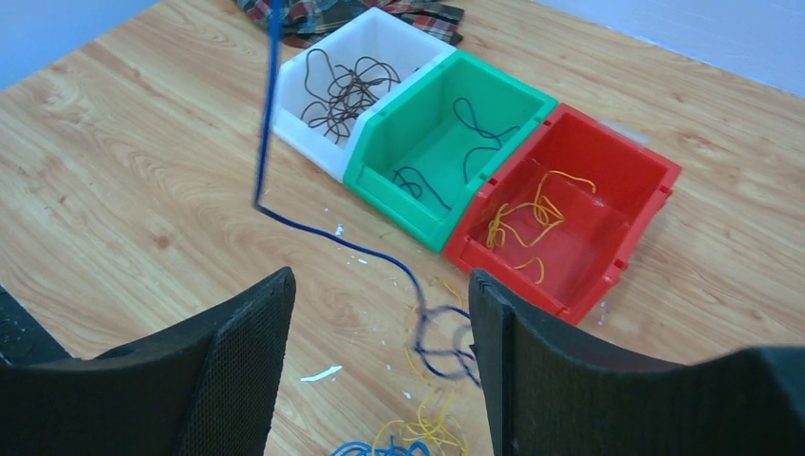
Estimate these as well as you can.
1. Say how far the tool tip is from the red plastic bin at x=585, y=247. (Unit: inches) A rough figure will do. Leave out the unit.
12
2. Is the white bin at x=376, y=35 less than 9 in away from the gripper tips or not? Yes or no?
No
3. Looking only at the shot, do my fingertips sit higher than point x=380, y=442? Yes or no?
Yes
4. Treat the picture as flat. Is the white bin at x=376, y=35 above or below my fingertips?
Above
